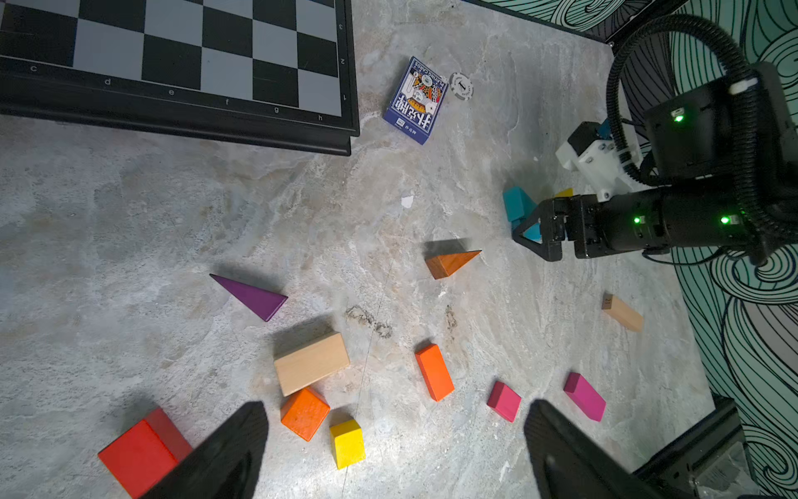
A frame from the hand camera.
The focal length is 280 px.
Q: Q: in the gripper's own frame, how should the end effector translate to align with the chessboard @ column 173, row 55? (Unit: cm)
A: left: 18 and up: 12
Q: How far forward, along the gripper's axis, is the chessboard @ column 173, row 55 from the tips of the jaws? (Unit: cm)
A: 21
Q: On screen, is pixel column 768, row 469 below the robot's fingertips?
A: yes
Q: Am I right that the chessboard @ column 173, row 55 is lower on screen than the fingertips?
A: no
